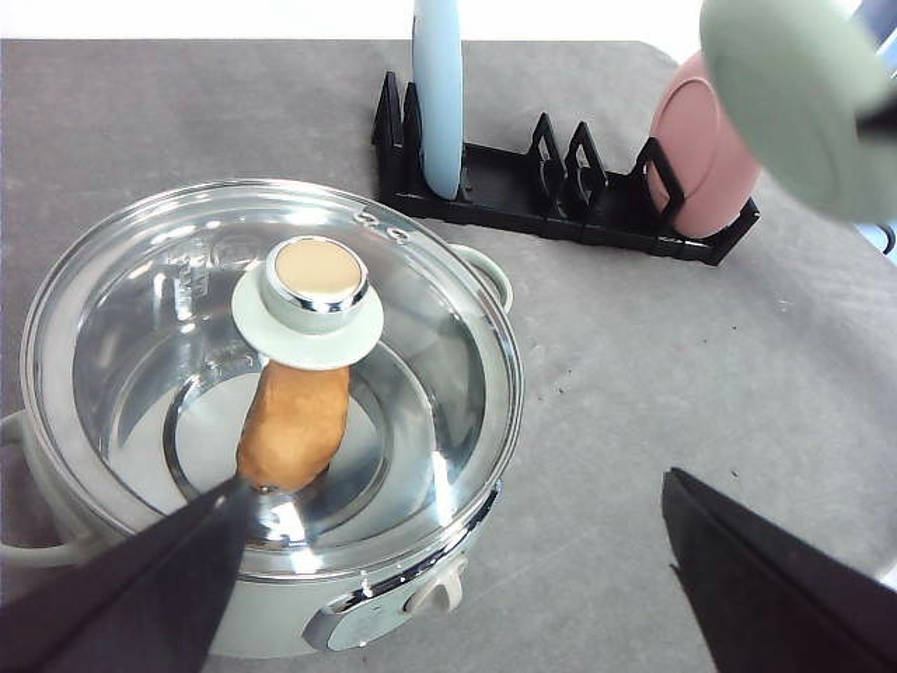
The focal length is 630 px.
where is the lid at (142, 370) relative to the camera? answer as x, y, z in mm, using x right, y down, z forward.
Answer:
-186, 20, 375
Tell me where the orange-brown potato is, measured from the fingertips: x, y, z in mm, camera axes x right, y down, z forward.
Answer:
-89, 19, 217
